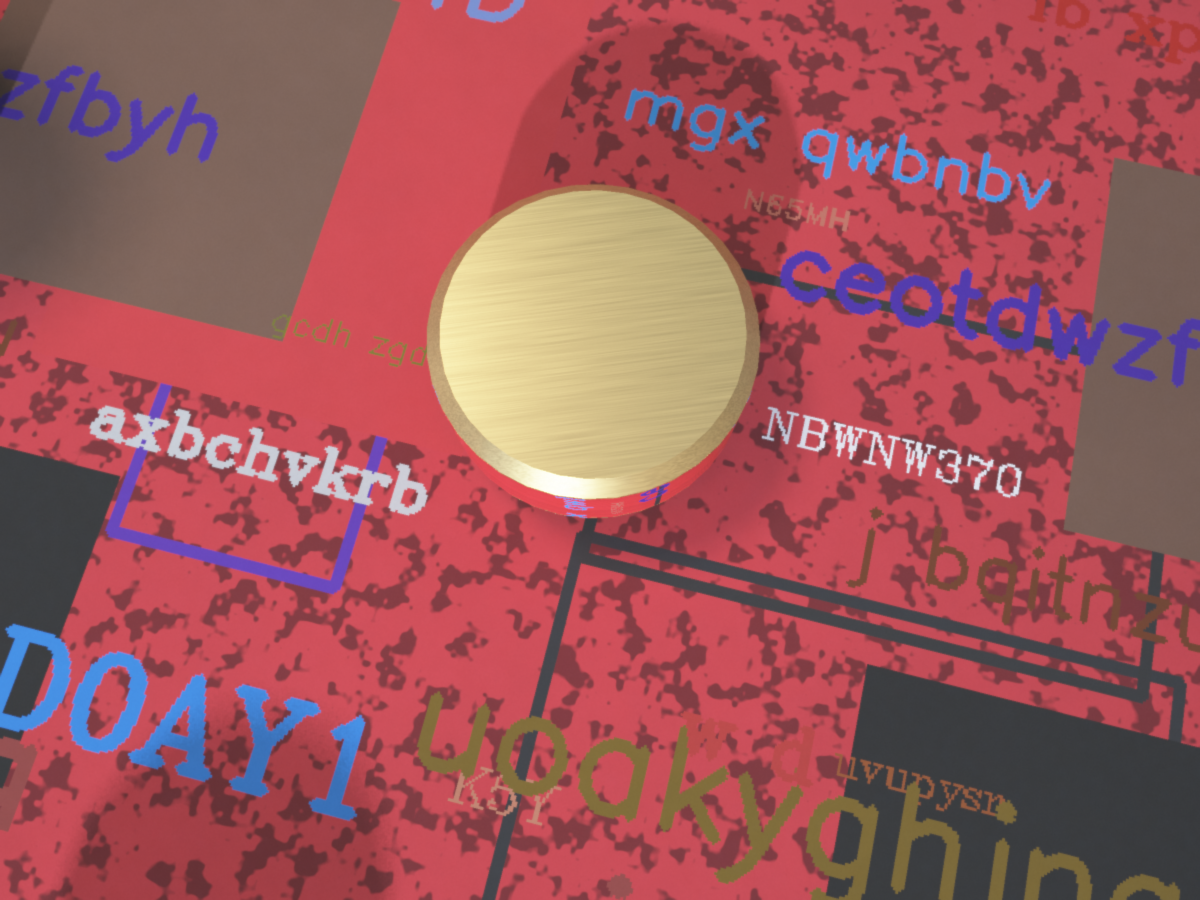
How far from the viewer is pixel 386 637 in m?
0.262

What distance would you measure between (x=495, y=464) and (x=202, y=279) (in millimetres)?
115

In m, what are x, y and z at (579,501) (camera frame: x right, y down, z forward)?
(-0.005, 0.013, 0.244)

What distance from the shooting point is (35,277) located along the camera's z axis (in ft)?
0.942

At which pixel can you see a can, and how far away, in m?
(593,349), 0.245 m

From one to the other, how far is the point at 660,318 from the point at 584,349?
21 millimetres

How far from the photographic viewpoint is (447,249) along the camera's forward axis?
11.40 inches

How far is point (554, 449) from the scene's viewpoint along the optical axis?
0.239 m

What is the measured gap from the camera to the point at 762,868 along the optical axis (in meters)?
0.248

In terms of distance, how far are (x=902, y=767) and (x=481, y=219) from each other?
0.631 ft

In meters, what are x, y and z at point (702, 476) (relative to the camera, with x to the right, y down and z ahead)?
(0.028, 0.007, 0.273)

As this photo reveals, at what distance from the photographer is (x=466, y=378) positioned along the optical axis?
0.243 m

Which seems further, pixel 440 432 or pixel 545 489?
pixel 440 432

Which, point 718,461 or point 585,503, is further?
point 718,461

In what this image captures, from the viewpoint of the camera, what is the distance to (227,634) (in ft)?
0.860

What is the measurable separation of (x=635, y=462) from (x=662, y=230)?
2.43 inches

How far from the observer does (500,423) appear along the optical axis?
0.240m

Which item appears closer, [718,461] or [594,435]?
[594,435]
